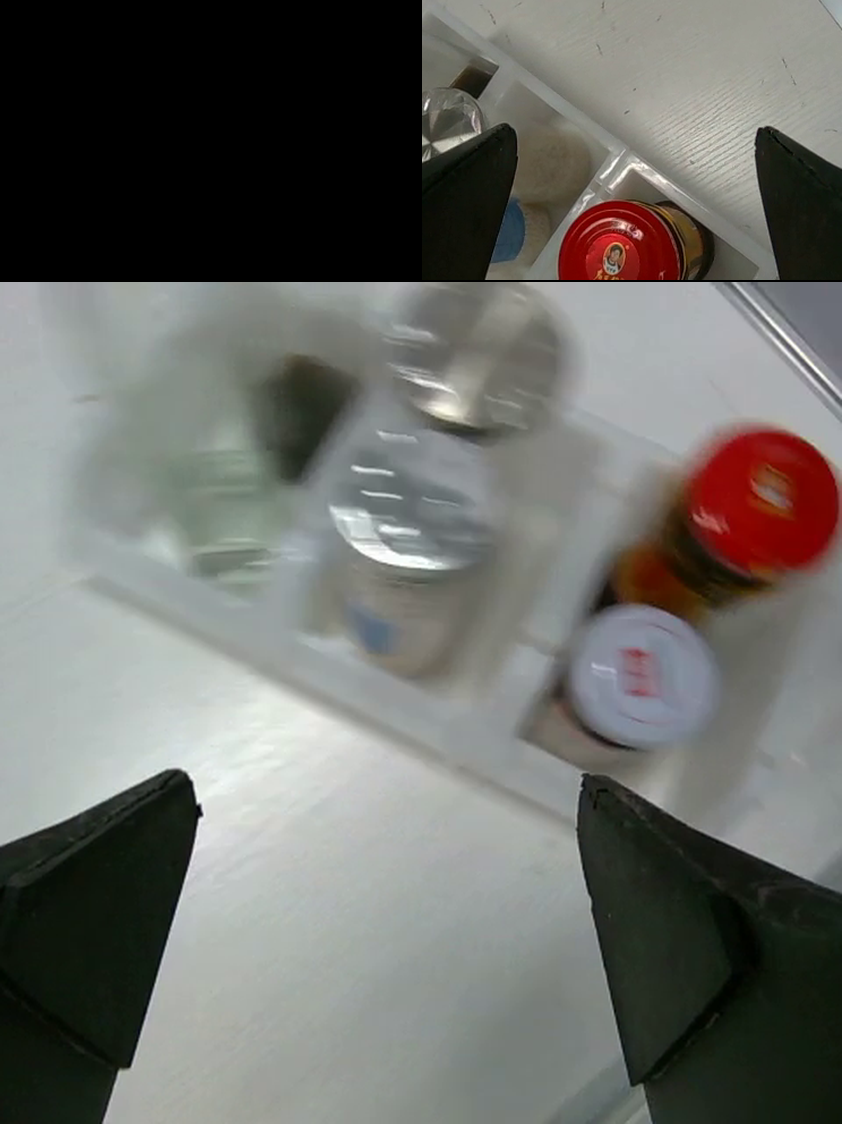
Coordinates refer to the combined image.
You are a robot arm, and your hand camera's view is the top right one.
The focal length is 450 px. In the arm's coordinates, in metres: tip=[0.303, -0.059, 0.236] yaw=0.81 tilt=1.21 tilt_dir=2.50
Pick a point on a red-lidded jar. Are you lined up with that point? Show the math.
Red-lidded jar: at (632, 267)
Where the gripper would land if lowered straight down: (731, 187)
Error right in the image ≈ -0.032 m
Error up in the image ≈ -0.049 m
Image right, in the arm's axes = (cos(yaw), sin(yaw)) = (cos(0.81), sin(0.81)) = (0.689, 0.724)
Image up, in the arm's axes = (-sin(yaw), cos(yaw)) = (-0.724, 0.689)
Move = error right × image right + error up × image up = -0.032 × (0.689, 0.724) + (-0.049) × (-0.724, 0.689) = (0.013, -0.057) m
Goal = tip + move = (0.303, -0.059) + (0.013, -0.057) = (0.316, -0.116) m
Distance to move = √(0.013² + (-0.057)²) = 0.058 m
Lined up (within 0.02 m)? 0.058 ≥ 0.02, so no
